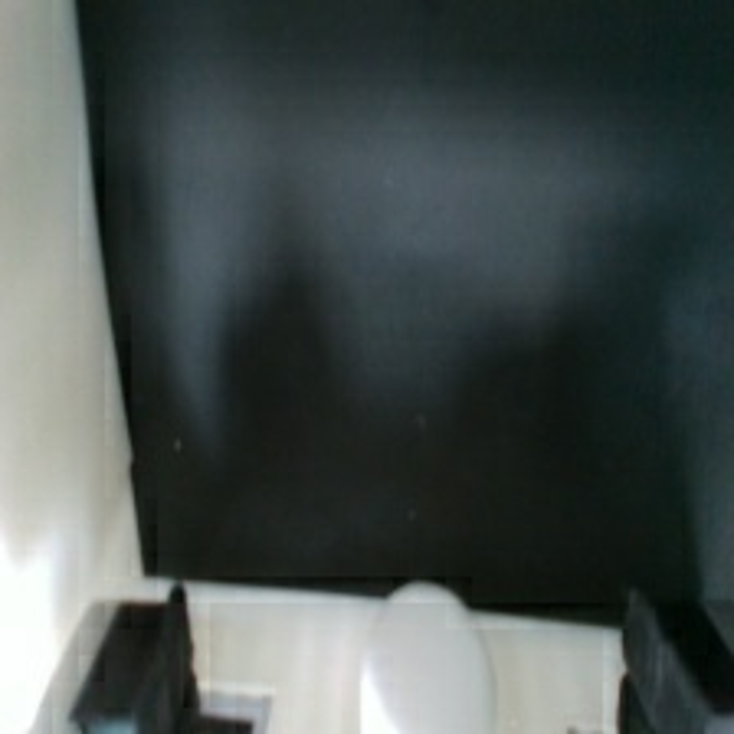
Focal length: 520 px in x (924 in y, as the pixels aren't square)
Relative to the camera, the point at <545, 486> sits at a depth of 3.7 in.
Relative to the camera, the point at <430, 312> sits at a depth of 3.4 in.
Relative to the camera, the point at <322, 588> sits at a depth of 3.7 in.
Relative to the camera, the point at <542, 86> sits at a depth of 2.9 in.
Relative to the camera, the point at <529, 135> sits at a depth of 3.0 in.
Relative to the camera, the point at <650, 109> sits at a depth of 2.9 in.
The range from the camera to the point at <329, 178> is 3.2 in.
Measured in 3D, the distance from the point at <430, 312> to the point at <329, 178> is 0.8 in.
